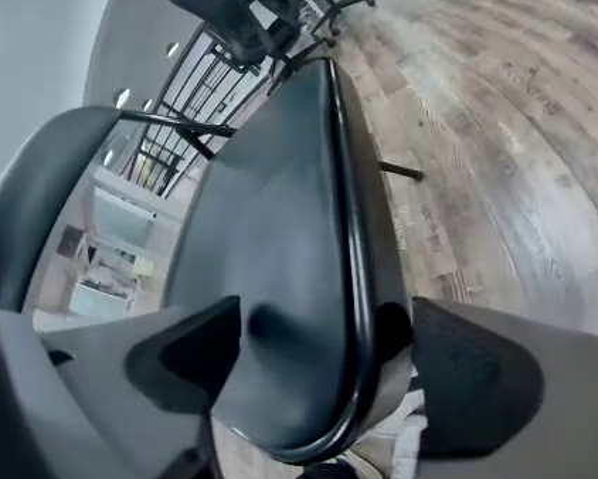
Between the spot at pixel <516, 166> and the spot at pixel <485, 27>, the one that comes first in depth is the spot at pixel <516, 166>.
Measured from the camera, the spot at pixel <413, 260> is 45.0 centimetres away.
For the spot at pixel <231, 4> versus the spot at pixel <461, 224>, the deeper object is the spot at pixel <231, 4>.
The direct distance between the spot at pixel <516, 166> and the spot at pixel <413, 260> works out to 31.6 centimetres.
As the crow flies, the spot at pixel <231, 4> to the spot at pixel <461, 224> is 134.3 centimetres.
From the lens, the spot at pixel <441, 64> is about 49.7 centimetres away.
